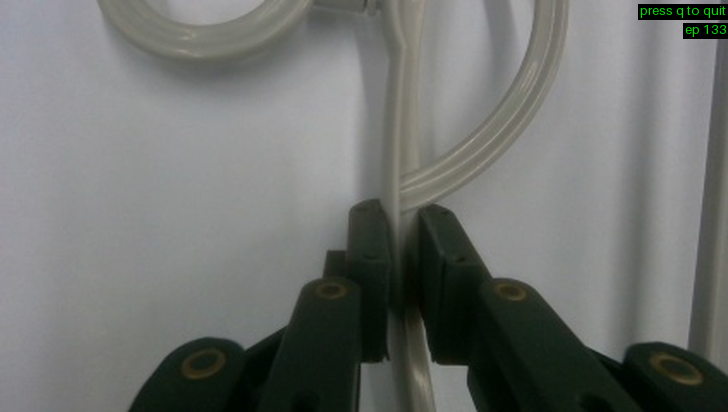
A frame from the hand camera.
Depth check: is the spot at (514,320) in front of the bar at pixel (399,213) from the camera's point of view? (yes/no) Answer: Yes
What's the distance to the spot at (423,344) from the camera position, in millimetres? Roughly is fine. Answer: 89mm
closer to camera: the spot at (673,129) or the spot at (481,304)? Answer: The spot at (481,304)
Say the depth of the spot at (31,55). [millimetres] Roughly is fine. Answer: 109mm
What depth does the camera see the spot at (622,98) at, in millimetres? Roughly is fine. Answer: 124mm
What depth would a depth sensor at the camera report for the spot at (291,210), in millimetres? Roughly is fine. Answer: 109mm
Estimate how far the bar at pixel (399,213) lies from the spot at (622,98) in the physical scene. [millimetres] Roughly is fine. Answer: 93mm
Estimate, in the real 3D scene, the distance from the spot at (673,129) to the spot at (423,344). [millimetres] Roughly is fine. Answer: 113mm
